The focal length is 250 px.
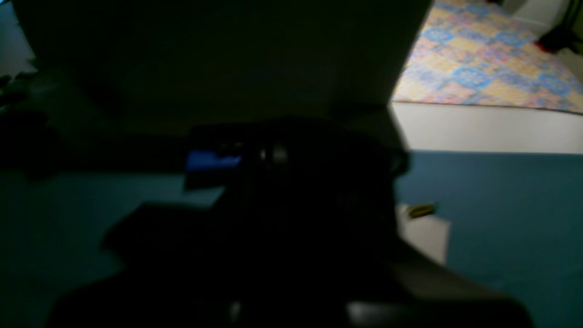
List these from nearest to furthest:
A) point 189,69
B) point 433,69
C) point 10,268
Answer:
point 10,268, point 189,69, point 433,69

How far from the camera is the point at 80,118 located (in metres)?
0.407

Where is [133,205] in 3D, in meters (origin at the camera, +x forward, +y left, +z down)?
(0.369, 0.236, 0.061)

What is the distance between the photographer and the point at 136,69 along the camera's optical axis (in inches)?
16.62

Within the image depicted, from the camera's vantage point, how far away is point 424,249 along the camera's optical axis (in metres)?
0.347

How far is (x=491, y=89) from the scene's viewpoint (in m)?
0.601

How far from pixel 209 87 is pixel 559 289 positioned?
0.594 metres

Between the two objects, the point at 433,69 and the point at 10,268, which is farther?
the point at 433,69

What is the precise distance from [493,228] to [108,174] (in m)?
0.605

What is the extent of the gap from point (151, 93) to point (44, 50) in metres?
0.167

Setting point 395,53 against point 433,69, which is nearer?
point 395,53

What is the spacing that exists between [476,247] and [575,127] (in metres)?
0.426

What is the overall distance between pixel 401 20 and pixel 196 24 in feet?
1.031

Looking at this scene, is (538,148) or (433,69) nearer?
(538,148)

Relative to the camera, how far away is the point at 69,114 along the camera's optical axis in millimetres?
392

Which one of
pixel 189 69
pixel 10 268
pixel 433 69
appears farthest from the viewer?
pixel 433 69

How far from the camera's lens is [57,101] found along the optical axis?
1.220 ft

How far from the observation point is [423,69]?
0.656 m

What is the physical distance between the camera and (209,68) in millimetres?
423

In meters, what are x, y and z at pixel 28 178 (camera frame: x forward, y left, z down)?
(0.391, 0.421, 0.023)

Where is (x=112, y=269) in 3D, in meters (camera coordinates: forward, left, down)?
(0.312, 0.226, 0.133)

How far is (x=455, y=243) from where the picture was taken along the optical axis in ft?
1.159

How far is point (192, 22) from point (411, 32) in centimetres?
34.2
